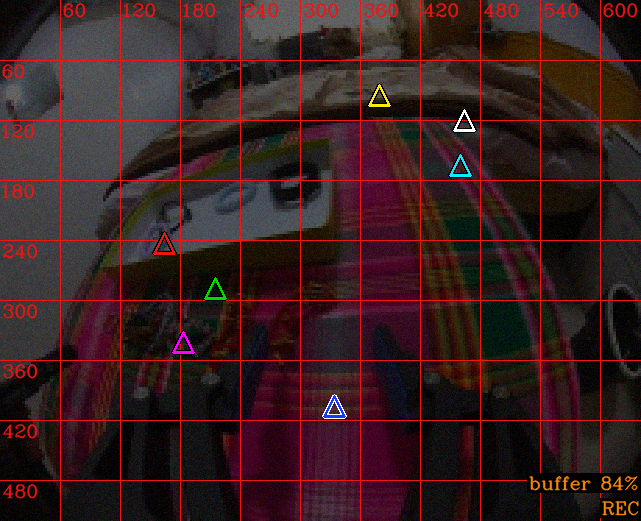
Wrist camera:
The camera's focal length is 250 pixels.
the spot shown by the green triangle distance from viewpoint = 18.8 cm
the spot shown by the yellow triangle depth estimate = 65.9 cm
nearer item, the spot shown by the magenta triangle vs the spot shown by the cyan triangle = the spot shown by the magenta triangle
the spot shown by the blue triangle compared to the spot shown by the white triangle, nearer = the spot shown by the blue triangle
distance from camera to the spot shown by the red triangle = 24.0 cm
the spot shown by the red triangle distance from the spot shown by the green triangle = 11.4 cm
